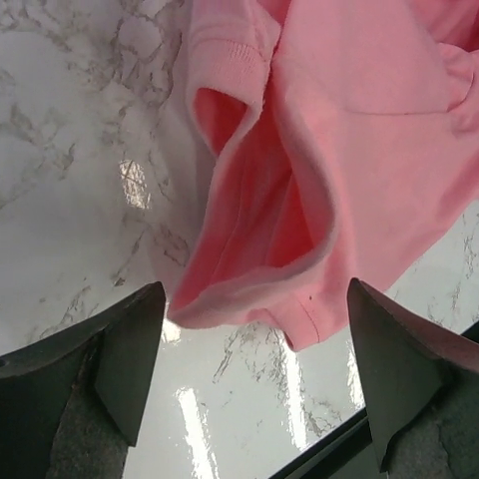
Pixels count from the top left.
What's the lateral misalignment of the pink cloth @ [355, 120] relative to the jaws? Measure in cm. right: 4.9 centimeters
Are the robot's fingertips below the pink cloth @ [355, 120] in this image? yes
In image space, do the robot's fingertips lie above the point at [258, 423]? yes
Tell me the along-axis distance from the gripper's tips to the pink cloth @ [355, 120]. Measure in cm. 8.5 centimeters
